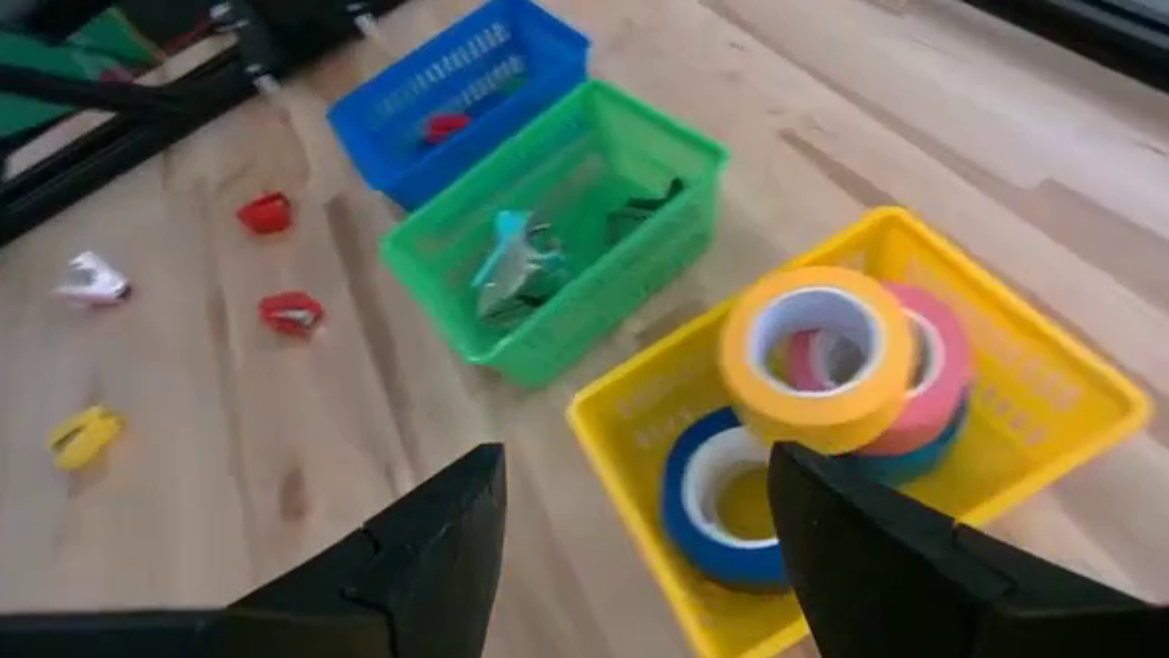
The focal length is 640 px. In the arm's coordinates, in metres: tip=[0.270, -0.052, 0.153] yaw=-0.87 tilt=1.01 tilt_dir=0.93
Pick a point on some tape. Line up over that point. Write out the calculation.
Tape: pixel (825, 361)
Going straight down, the gripper lands at: (751, 624)
Gap right in the picture: about 0.040 m
Gap up in the picture: about 0.085 m
Picture right, in the arm's axes = (cos(yaw), sin(yaw)) = (cos(-0.87), sin(-0.87)) = (0.645, -0.764)
Picture up, in the arm's axes = (-sin(yaw), cos(yaw)) = (0.764, 0.645)
Move = gap right * picture right + gap up * picture up = 0.040 * (0.645, -0.764) + 0.085 * (0.764, 0.645) = (0.091, 0.024) m
Goal = tip + move = (0.270, -0.052) + (0.091, 0.024) = (0.361, -0.028) m
Length of the move = sqrt(0.091^2 + 0.024^2) = 0.094 m
Lined up to begin with (within 0.02 m)? 0.094 >= 0.02, so no
